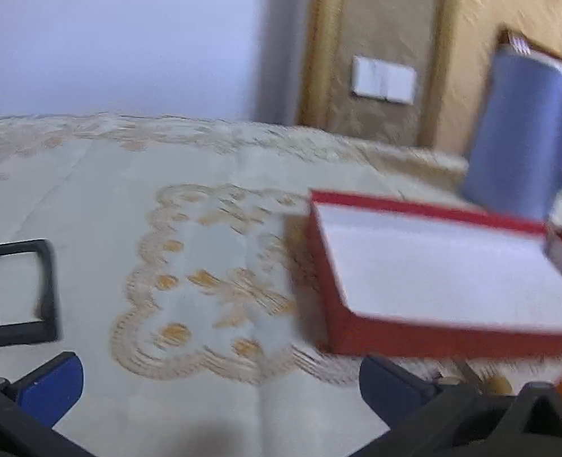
The distance between the camera and the spot at pixel column 390, row 383 comes out to 11.2 centimeters.
The spot at pixel column 226, row 24 appears at a camera distance of 91.2 centimeters.
The range offset of the spot at pixel column 100, row 235 beyond the spot at pixel column 334, row 278 is 6.7 centimeters.
The distance from the camera to the spot at pixel column 230, row 151 is 57.2 centimeters.
From the lens, the spot at pixel column 458, row 107 is about 113.8 centimeters away.
The vector from the spot at pixel column 390, row 383 to the spot at pixel column 458, row 107 has a length of 121.1 centimeters.
